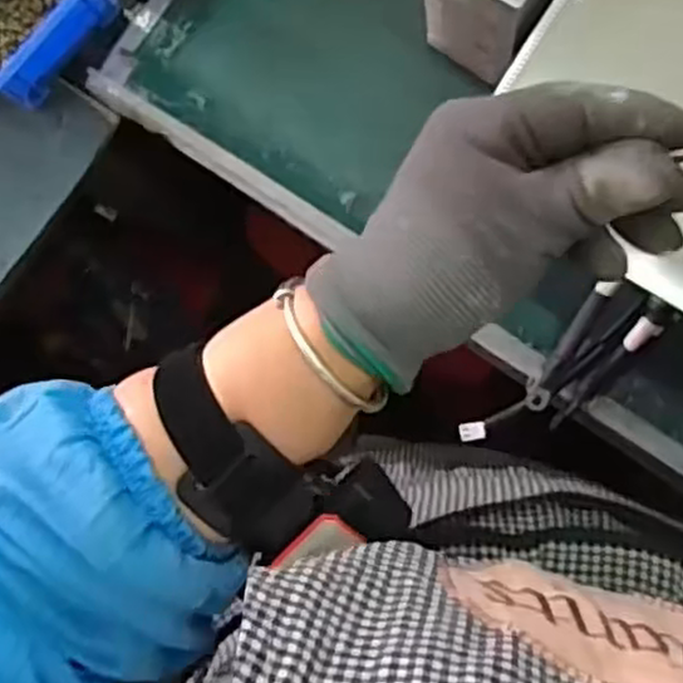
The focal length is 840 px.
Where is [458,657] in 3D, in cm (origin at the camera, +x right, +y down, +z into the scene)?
(3.2, 8.2, 23.6)

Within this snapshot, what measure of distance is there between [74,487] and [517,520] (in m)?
0.206

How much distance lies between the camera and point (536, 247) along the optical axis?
0.290 meters

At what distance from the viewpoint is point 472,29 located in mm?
441

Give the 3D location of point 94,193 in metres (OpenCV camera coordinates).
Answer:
(-0.283, -0.174, 0.953)

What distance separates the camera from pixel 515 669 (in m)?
0.236

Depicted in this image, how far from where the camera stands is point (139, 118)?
53.6cm

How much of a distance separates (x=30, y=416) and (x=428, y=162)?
16.8 cm

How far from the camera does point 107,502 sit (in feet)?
0.938

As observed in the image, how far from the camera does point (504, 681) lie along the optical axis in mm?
231

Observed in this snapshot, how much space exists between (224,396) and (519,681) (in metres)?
0.132

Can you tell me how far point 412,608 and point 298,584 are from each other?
3.4cm

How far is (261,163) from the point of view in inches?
20.52

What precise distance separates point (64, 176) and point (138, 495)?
310mm

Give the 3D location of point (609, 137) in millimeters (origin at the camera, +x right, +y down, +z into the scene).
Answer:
(94, -73, 286)

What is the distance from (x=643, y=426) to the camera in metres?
0.491

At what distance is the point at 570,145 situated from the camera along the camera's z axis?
0.289 metres

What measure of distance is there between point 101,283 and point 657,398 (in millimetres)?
691
